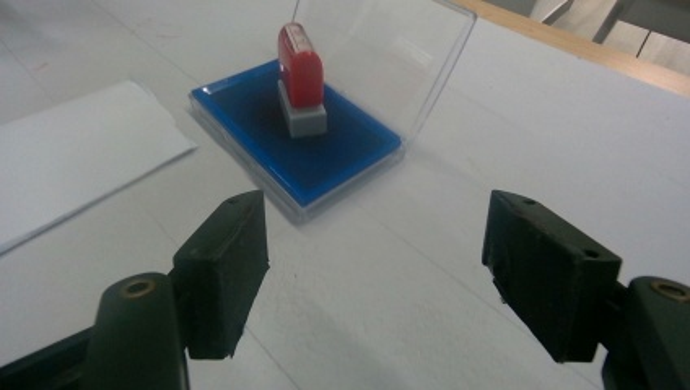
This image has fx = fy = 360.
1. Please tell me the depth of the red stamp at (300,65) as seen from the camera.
7.8 inches
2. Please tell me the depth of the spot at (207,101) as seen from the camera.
9.7 inches
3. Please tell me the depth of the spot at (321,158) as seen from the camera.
8.6 inches
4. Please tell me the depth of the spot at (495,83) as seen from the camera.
12.3 inches
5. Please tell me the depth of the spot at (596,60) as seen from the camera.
15.2 inches
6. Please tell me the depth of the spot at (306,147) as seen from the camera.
8.8 inches
